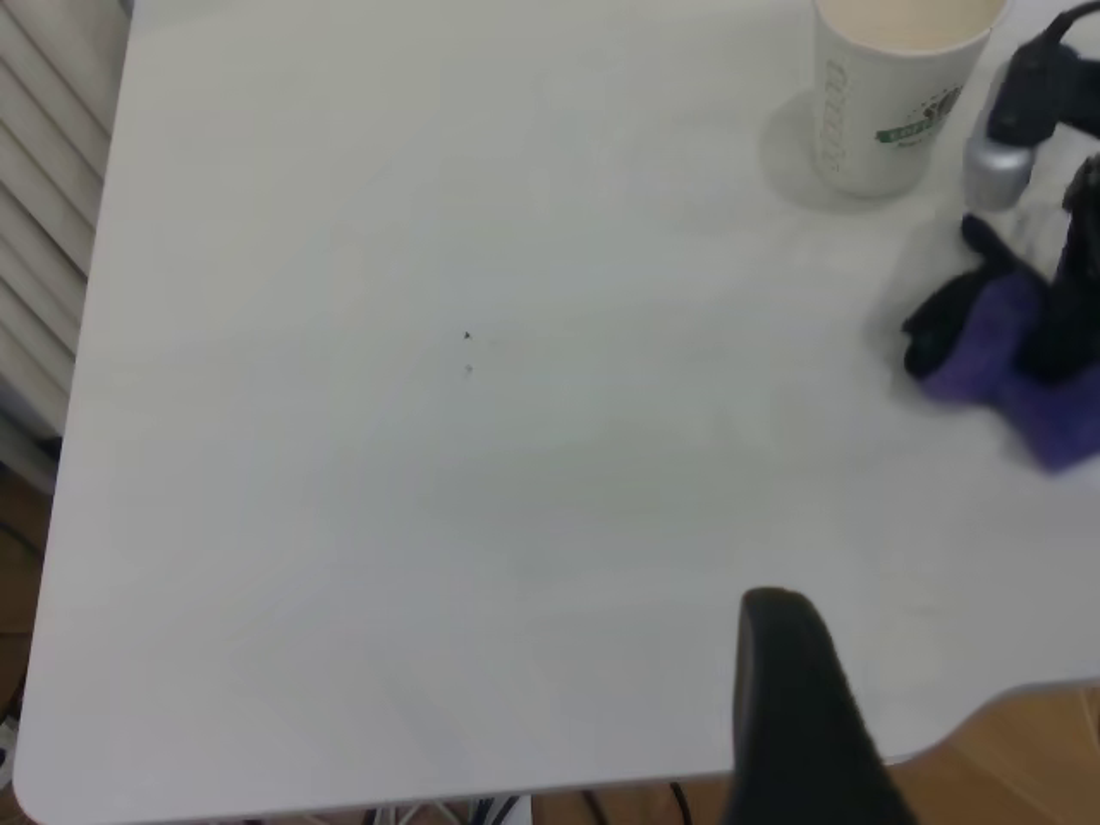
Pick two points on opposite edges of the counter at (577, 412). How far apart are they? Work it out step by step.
True span ≈ 46.2 cm
Endpoints: (69, 412), (989, 412)
Apparent span = 989 - 69 = 920 px
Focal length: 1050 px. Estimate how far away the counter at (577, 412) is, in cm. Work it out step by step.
Depth = focal length · true span / apparent span = 1050 · 46.2 / 920 = 52.7 cm
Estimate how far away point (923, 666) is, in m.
0.457
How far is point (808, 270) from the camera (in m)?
0.554
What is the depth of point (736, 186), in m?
0.583
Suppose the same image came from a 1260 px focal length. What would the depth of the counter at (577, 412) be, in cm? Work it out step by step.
Depth = focal length · true span / apparent span = 1260 · 46.2 / 920 = 63.3 cm
